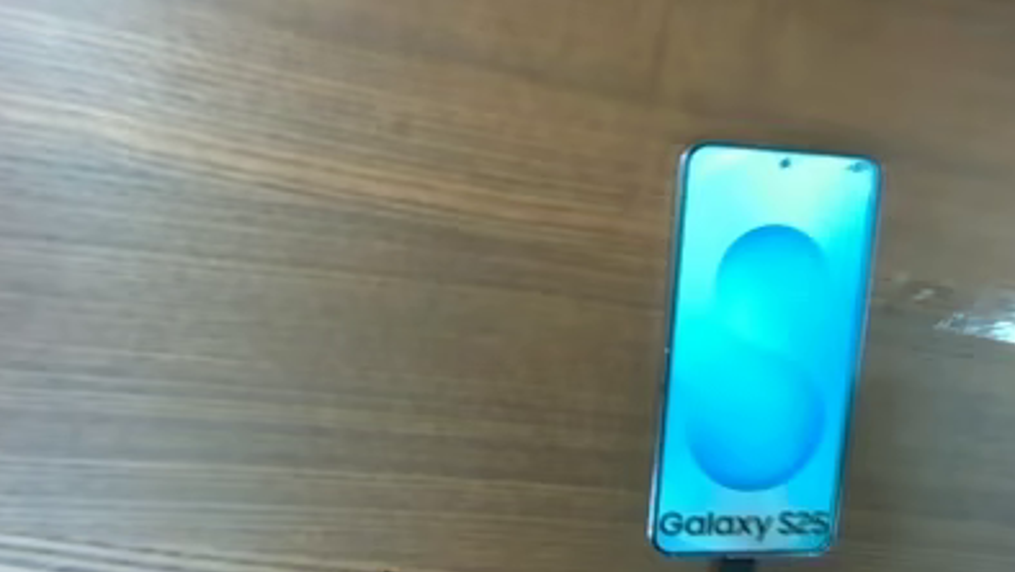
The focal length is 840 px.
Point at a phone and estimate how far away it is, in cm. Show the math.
Position in the image: (781, 204)
Opposite edges: (748, 554), (782, 151)
Span in the image = √((782 - 748)² + (554 - 151)²) = 404 px
Physical span ≈ 14.4 cm
Distance from the camera = focal length × physical span / span in the image = 840 × 14.4 / 404 = 29.9 cm
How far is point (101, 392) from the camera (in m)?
0.26
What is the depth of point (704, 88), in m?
0.28
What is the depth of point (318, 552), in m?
0.28
